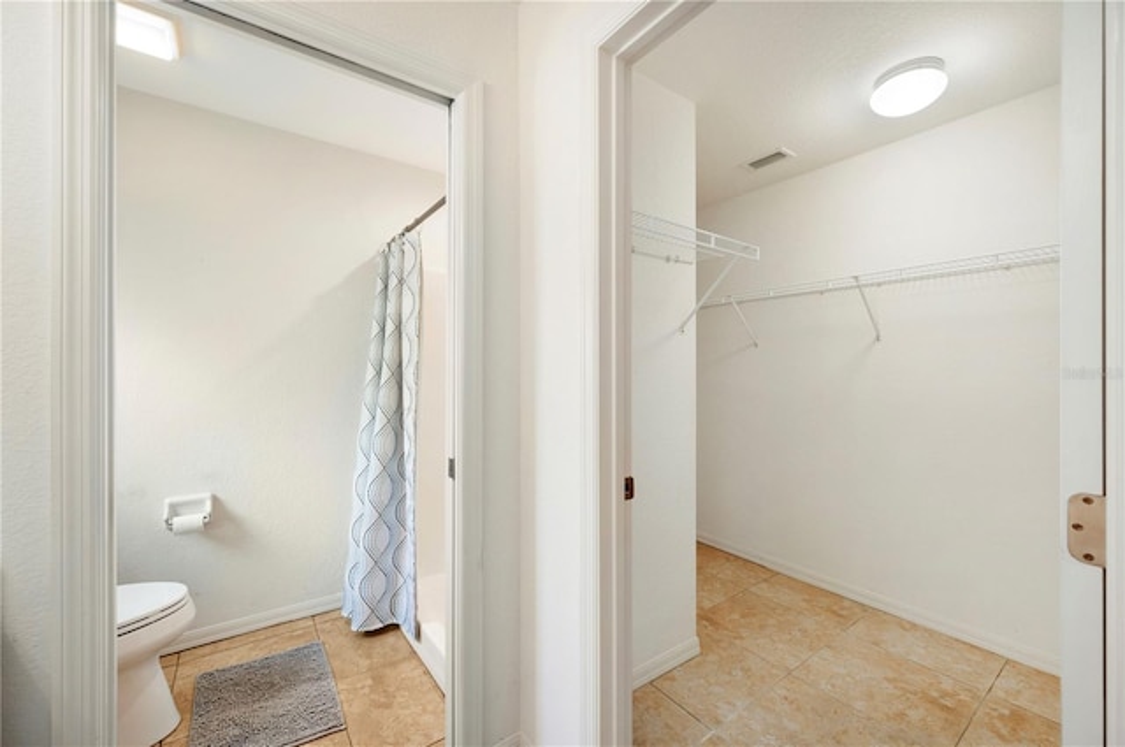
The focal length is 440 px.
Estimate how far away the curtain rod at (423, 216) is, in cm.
197.2
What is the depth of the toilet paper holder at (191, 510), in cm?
197.8
